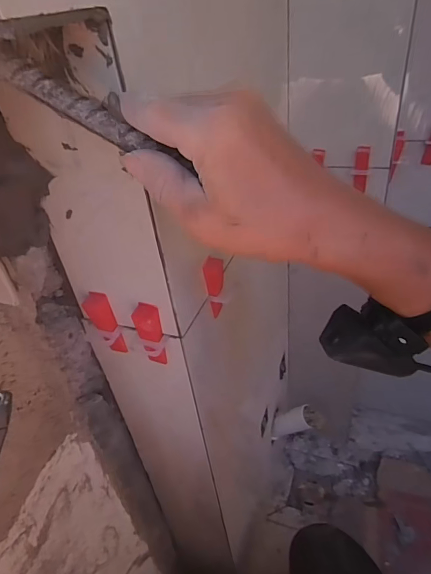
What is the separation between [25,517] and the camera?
14.78 inches

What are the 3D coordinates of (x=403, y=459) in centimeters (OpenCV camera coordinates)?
(48.2, 44.3, 98.9)

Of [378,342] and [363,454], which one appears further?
[363,454]

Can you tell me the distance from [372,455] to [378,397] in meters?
0.17

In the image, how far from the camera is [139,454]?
1.834 ft

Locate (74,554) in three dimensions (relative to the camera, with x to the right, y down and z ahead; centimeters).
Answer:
(-16.4, 31.3, 45.1)

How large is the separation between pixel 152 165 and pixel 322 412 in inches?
41.06

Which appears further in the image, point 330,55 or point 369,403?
point 369,403

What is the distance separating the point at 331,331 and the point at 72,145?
222mm

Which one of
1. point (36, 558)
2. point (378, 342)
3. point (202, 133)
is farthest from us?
point (36, 558)

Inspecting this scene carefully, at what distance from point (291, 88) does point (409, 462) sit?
94.0 centimetres

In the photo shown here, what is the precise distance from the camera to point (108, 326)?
37.8 centimetres

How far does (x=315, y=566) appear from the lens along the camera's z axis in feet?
2.27

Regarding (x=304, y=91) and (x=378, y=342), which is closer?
(x=378, y=342)

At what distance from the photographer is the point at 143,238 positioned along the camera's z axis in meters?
0.30

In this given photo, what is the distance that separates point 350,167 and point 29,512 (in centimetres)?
62.4

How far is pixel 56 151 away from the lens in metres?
0.28

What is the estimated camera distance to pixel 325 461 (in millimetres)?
1039

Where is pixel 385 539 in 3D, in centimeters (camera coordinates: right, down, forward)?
(38.9, 57.9, 88.5)

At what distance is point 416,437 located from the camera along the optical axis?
1067mm

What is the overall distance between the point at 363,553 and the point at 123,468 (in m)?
0.47

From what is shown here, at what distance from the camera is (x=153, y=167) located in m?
0.21

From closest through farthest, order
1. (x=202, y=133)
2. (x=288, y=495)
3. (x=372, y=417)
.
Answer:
(x=202, y=133), (x=288, y=495), (x=372, y=417)
